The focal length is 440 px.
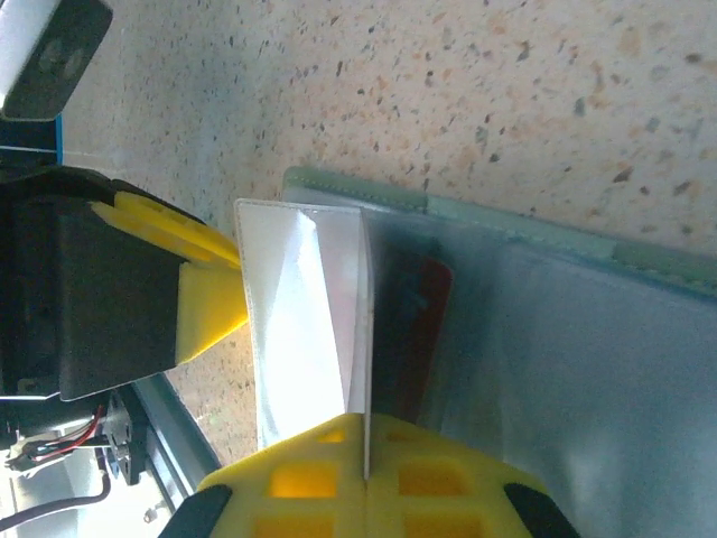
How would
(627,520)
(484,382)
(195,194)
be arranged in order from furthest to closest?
(195,194) → (484,382) → (627,520)

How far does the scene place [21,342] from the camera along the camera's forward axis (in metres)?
0.132

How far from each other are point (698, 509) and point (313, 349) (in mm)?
93

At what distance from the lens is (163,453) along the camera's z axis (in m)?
0.294

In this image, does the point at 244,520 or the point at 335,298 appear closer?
the point at 244,520

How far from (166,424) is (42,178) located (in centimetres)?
19.5

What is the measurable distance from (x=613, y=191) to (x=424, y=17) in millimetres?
62

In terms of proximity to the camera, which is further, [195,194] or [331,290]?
[195,194]

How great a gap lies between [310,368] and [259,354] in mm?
27

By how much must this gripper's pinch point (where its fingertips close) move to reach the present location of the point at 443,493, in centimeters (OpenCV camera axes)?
(1.2, 0.1, -2.2)

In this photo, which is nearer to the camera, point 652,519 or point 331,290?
point 652,519

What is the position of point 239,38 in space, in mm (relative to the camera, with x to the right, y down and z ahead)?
(-48, -92, 171)

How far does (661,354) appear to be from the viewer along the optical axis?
72 millimetres

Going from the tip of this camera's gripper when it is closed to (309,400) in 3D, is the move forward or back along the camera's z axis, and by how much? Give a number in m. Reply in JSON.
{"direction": "forward", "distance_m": 0.044}

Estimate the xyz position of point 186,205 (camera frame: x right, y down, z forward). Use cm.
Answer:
(-8.9, -3.5, 22.5)

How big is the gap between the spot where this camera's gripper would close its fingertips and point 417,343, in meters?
0.029

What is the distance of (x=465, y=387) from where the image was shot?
103 millimetres

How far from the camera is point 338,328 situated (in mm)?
122

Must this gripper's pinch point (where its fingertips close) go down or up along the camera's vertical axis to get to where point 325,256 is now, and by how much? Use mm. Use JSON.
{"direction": "up", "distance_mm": 39}

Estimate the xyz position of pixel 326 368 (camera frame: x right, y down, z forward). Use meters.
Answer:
(-0.010, 0.028, 0.128)

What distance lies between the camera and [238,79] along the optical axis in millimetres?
174

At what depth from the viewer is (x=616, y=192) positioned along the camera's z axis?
0.077m

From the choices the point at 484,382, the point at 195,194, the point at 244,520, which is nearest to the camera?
the point at 244,520

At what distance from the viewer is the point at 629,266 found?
7.7 centimetres

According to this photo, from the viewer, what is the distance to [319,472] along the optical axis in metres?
0.071

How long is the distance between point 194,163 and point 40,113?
0.079m

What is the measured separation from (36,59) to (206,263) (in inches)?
2.83
